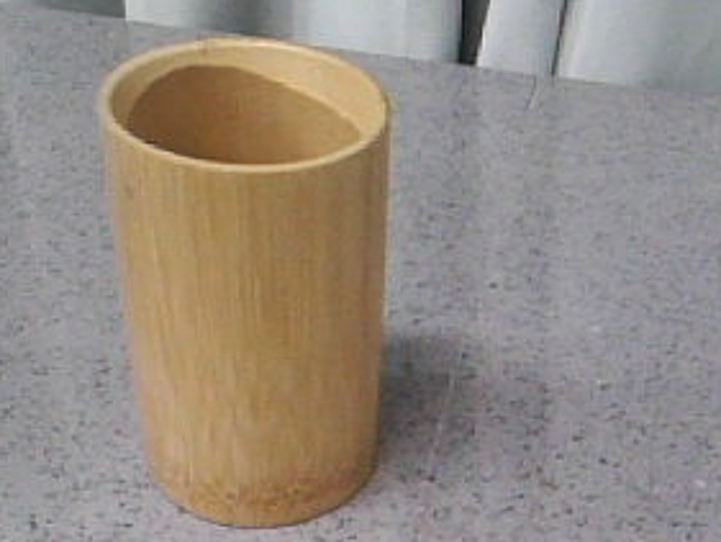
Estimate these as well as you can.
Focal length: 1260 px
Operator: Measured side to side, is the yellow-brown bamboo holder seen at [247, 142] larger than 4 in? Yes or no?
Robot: no
